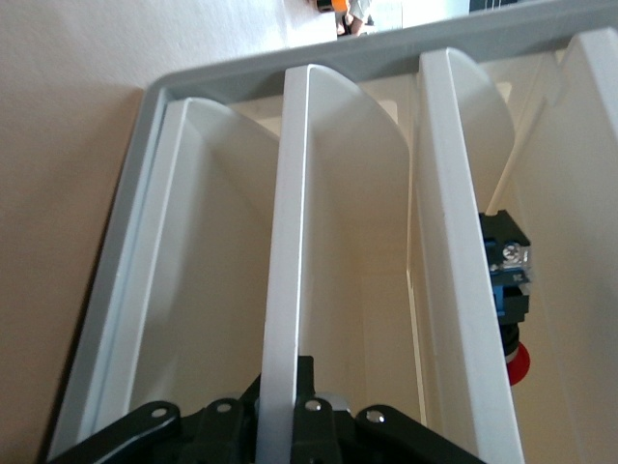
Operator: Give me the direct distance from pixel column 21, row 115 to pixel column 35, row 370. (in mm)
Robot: approximately 91mm
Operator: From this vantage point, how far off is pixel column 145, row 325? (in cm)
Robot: approximately 15.4cm
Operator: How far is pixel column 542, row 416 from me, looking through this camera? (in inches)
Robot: approximately 8.1in
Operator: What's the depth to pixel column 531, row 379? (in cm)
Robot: approximately 21.5cm
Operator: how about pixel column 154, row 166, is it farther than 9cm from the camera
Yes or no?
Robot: yes
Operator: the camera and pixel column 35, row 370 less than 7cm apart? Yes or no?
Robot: no
